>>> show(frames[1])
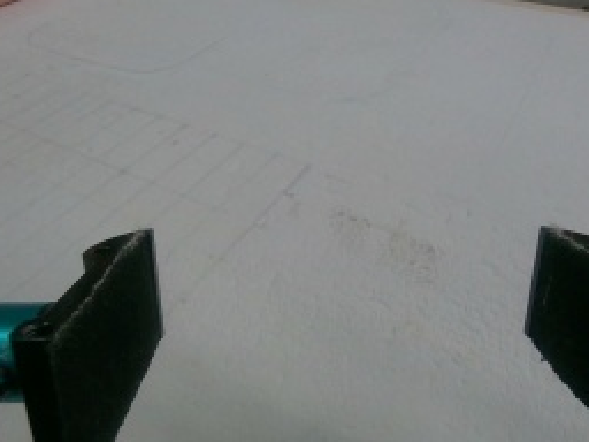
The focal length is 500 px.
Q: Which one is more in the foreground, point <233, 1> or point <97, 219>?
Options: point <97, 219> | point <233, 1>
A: point <97, 219>
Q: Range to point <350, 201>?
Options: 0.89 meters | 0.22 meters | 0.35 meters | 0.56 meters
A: 0.22 meters
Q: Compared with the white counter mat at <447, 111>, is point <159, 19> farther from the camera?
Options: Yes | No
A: Yes
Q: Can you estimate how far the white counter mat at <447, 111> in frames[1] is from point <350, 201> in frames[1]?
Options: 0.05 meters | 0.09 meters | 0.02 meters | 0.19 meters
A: 0.09 meters
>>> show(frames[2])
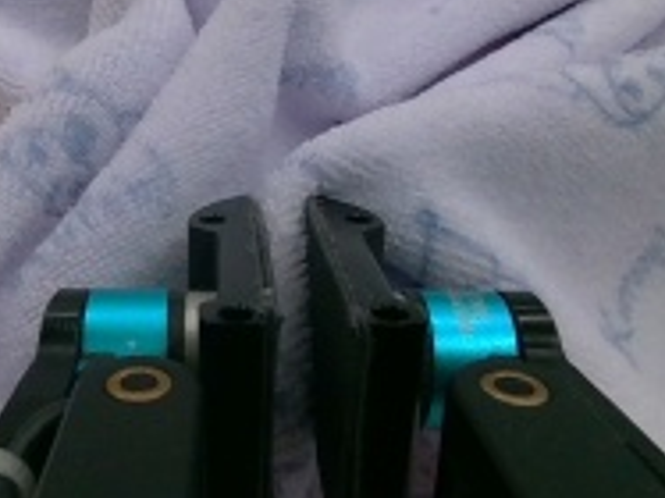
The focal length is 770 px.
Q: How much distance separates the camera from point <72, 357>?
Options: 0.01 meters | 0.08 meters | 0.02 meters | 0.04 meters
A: 0.08 meters
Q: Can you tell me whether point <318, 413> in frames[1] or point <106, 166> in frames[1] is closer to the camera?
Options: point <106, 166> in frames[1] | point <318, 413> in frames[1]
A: point <318, 413> in frames[1]
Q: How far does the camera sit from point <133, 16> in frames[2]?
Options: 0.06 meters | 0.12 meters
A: 0.12 meters
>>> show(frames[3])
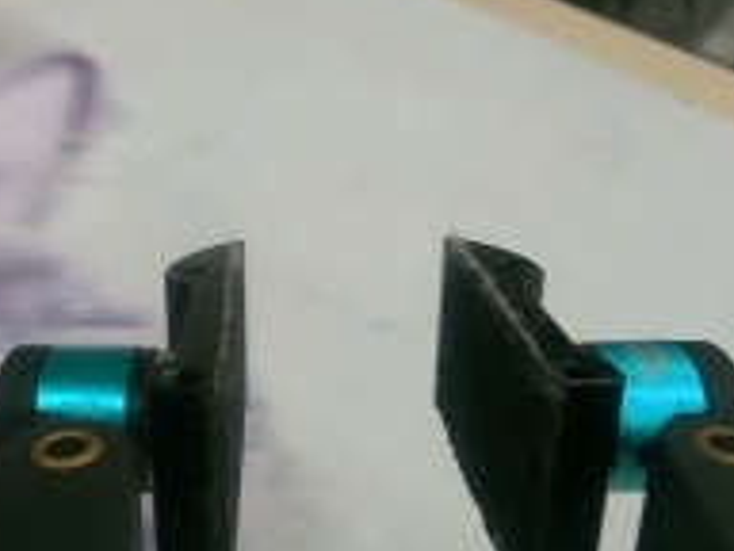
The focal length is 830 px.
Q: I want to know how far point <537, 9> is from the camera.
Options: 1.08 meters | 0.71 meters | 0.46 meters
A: 0.46 meters
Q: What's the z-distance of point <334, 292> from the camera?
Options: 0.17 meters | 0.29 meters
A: 0.29 meters
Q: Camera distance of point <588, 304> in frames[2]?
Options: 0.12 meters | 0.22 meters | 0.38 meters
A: 0.12 meters
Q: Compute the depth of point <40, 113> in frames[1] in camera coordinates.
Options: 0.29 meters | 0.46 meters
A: 0.29 meters
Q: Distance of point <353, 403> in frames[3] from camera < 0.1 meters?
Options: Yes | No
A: No
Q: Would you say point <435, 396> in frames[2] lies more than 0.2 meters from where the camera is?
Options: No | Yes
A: No
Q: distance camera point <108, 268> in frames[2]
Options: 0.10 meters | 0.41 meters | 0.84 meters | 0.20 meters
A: 0.10 meters
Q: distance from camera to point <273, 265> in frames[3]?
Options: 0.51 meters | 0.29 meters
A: 0.29 meters
